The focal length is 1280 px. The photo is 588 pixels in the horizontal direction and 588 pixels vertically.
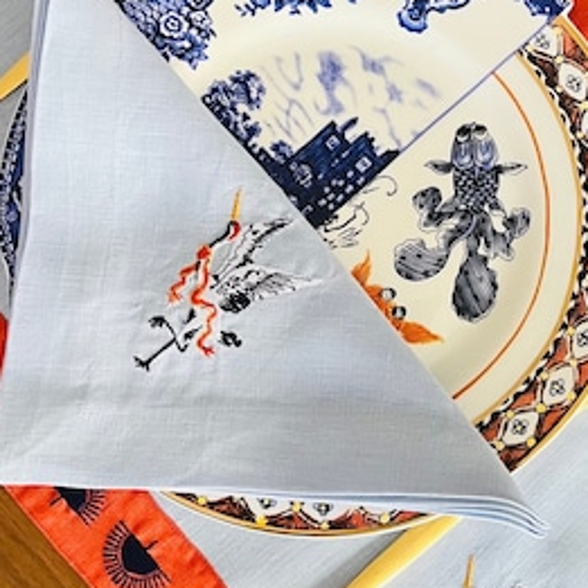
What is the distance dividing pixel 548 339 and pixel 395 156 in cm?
11

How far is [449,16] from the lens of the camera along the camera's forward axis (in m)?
0.56

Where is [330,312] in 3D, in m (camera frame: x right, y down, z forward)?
(0.01, 0.01, 0.52)

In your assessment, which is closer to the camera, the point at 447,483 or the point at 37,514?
the point at 447,483

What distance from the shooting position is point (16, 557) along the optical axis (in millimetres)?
590

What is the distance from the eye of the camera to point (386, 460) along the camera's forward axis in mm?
494

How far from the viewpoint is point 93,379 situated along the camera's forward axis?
1.69ft

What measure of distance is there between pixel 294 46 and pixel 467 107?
8 cm

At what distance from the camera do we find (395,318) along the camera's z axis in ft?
1.84

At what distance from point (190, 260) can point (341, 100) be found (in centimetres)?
11

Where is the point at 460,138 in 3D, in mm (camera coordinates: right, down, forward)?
(74, -69, 568)

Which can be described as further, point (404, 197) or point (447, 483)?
point (404, 197)

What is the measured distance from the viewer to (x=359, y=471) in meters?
0.49

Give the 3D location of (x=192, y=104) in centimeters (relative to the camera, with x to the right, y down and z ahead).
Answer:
(-4, -8, 53)

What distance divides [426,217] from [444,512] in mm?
144

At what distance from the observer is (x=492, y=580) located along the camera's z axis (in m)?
0.57

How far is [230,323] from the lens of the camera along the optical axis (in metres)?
0.52

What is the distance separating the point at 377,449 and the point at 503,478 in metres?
0.05

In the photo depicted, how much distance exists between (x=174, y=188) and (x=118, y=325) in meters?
0.06

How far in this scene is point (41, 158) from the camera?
0.52 metres

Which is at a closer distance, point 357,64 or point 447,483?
point 447,483
